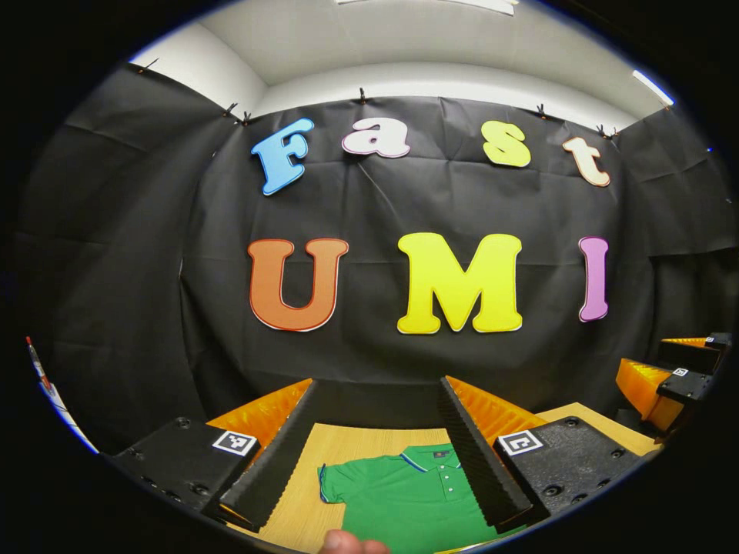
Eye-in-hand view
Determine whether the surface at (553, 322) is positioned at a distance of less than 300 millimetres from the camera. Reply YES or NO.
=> NO.
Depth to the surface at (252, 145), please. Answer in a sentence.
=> The camera's distance to the surface at (252, 145) comes out to 747 millimetres.
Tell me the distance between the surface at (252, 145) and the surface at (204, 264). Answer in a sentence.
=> The direct distance between the surface at (252, 145) and the surface at (204, 264) works out to 542 millimetres.
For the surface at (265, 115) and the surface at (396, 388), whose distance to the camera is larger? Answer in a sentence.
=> Comparing how far the surface at (265, 115) and the surface at (396, 388) are from the camera, the farther is the surface at (265, 115).
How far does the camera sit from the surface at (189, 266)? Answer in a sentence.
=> Along the camera's viewing axis, the surface at (189, 266) is 634 millimetres out.
